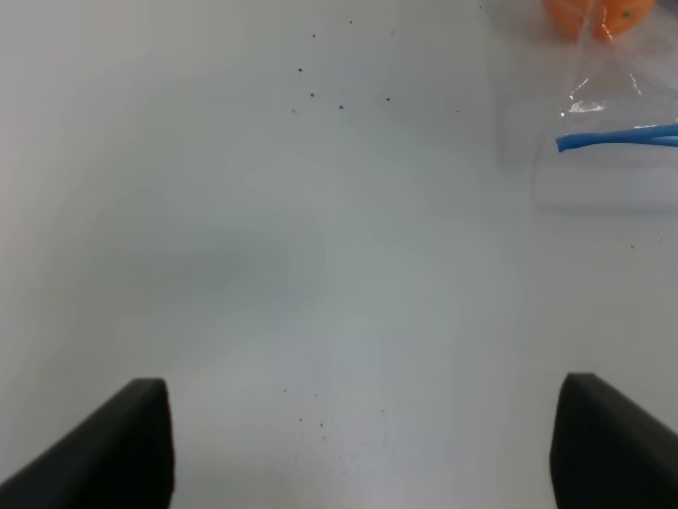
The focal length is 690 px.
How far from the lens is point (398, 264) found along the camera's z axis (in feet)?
1.362

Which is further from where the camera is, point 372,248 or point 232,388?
point 372,248

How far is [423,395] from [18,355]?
225mm

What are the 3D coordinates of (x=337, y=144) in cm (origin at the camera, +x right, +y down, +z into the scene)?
(-0.1, -7.4, 46.7)

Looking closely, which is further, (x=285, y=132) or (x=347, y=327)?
(x=285, y=132)

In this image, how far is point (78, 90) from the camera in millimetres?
500

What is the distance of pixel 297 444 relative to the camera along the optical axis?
1.180 feet

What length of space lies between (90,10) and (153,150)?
15.8cm

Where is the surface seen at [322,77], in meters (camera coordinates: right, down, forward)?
(-0.012, -0.128, 0.501)

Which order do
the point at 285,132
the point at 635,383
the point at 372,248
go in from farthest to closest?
the point at 285,132 → the point at 372,248 → the point at 635,383

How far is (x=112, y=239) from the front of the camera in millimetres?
431

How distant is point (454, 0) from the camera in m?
0.540

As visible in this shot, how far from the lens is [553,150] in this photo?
459 millimetres

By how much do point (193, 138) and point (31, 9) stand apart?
19.7 centimetres

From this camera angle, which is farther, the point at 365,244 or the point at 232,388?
the point at 365,244

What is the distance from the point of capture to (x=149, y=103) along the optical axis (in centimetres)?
49.1

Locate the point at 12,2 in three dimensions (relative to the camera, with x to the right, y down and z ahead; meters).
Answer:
(-0.259, -0.200, 0.554)

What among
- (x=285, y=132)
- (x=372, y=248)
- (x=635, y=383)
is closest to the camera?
(x=635, y=383)

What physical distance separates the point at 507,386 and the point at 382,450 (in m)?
0.075

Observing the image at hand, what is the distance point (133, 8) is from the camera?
0.545 m

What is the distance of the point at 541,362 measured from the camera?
0.380 meters

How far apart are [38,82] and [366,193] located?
25.7 centimetres

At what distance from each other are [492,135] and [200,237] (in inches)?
8.03
